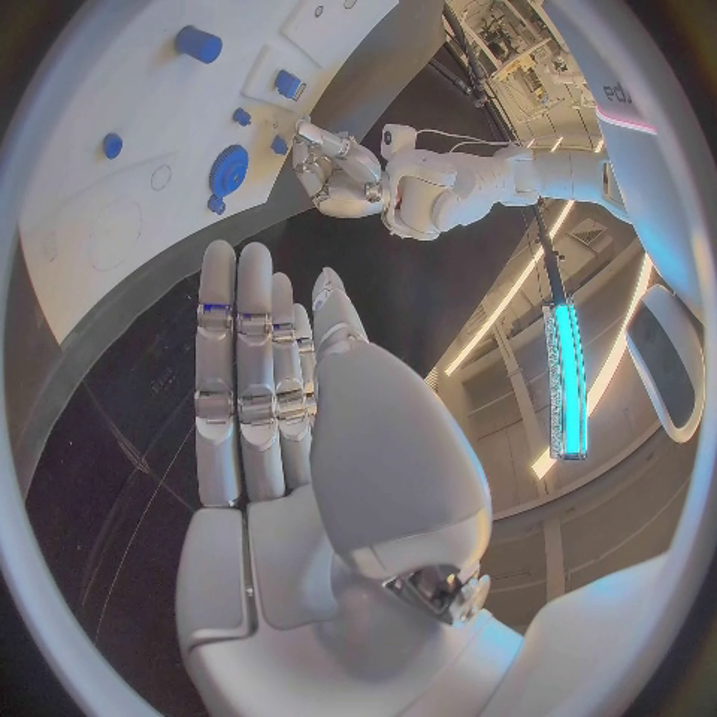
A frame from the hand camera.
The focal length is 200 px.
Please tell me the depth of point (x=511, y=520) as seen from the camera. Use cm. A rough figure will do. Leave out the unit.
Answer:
112
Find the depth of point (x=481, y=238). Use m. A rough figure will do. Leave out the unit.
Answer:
1.08
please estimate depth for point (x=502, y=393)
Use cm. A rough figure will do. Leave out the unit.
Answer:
244
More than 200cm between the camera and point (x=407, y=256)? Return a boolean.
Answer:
false
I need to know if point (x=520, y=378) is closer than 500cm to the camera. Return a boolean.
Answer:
true
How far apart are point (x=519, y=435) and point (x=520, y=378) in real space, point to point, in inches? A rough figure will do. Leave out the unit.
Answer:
30
